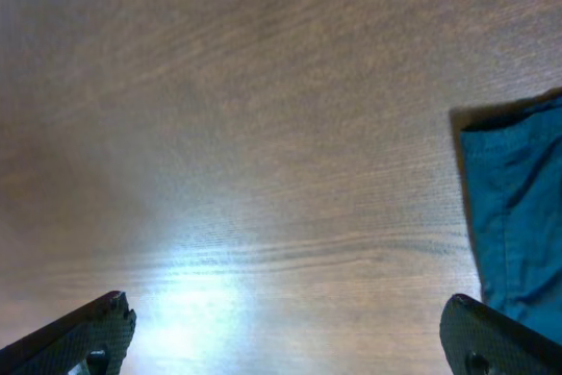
Q: how far forward along the tool axis is the navy garment at pixel <544, 156> relative to the finger tips
Tell me briefly.
A: 10.5cm along the approach axis.
Q: Distance and direction, both horizontal and vertical, from the gripper's aim to the navy garment at pixel <544, 156>? Tell me briefly.
A: Move 14.3cm to the right and 0.9cm up.
